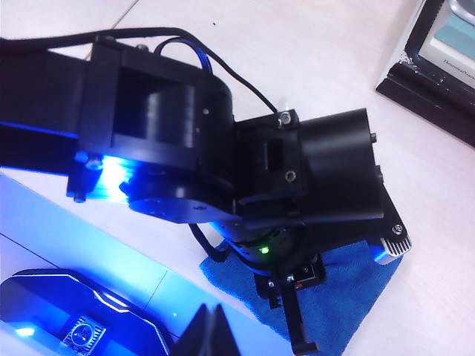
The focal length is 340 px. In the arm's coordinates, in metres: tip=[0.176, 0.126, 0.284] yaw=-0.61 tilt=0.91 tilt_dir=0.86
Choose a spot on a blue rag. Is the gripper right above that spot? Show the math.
Blue rag: at (335, 305)
Going straight down, the gripper lands at: (199, 302)
Error right in the image ≈ 0.132 m
Error up in the image ≈ 0.001 m
Image right, in the arm's axes = (cos(yaw), sin(yaw)) = (cos(-0.61), sin(-0.61)) = (0.820, -0.573)
Image up, in the arm's axes = (-sin(yaw), cos(yaw)) = (0.573, 0.820)
Move = error right · image right + error up · image up = 0.132 · (0.820, -0.573) + 0.001 · (0.573, 0.820) = (0.109, -0.075) m
New position = tip + move = (0.176, 0.126) + (0.109, -0.075) = (0.285, 0.051) m
Distance to move = √(0.109² + (-0.075)²) = 0.132 m
Lined up (within 0.02 m)? 0.132 ≥ 0.02, so no
